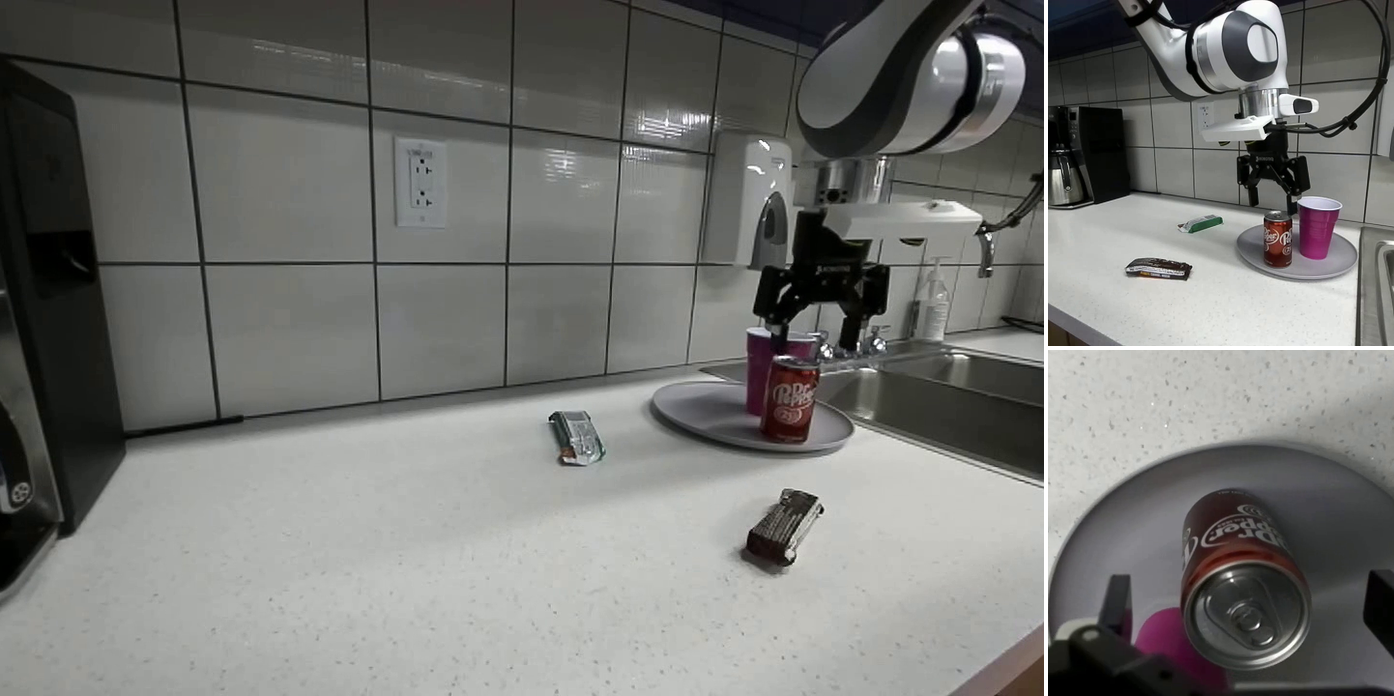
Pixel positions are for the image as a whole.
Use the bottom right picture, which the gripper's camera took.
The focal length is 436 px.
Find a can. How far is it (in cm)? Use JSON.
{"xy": [1238, 539], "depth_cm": 19.3}
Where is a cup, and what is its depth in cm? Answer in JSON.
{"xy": [1163, 635], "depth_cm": 27.7}
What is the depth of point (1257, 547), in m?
0.185
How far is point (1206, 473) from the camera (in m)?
0.263
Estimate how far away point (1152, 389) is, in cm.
25.1
